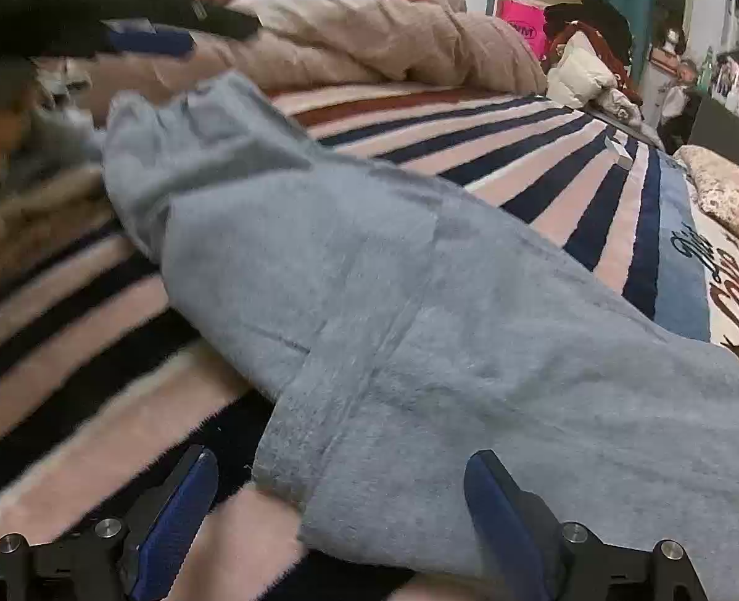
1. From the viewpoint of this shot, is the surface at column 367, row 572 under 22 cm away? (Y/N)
Y
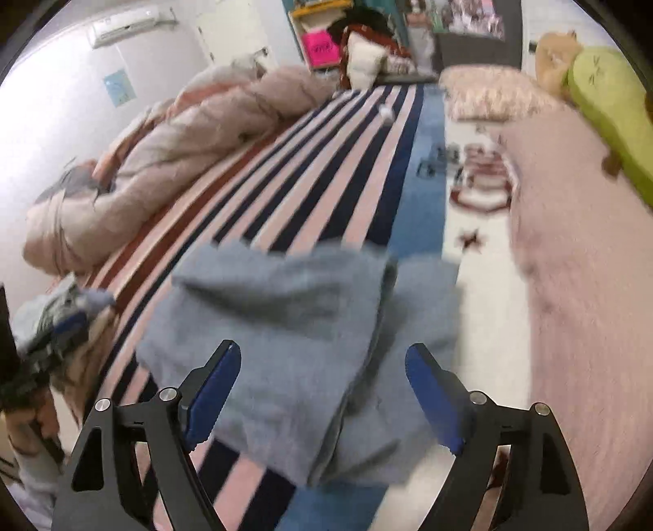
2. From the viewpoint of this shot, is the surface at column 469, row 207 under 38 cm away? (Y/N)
Y
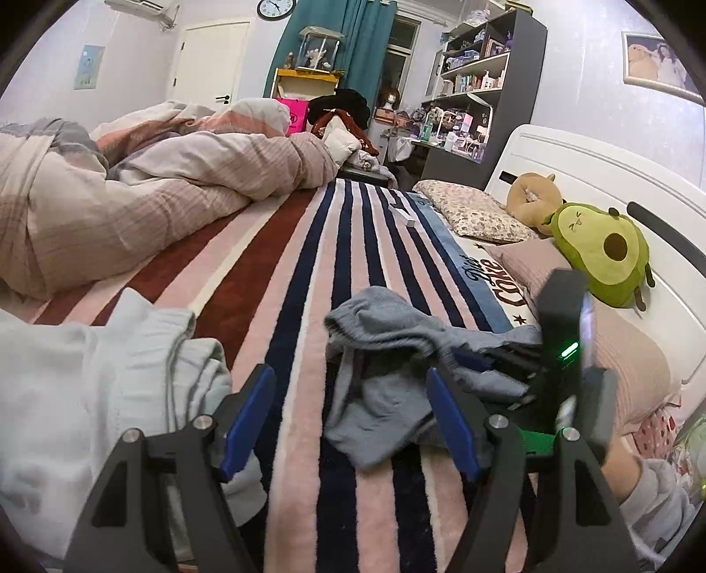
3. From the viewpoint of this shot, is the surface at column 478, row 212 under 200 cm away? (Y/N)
Y
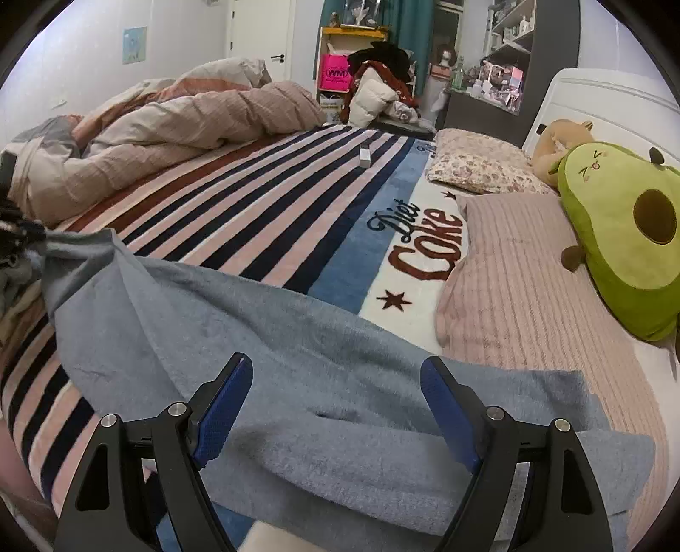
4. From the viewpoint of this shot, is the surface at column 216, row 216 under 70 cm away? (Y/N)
Y
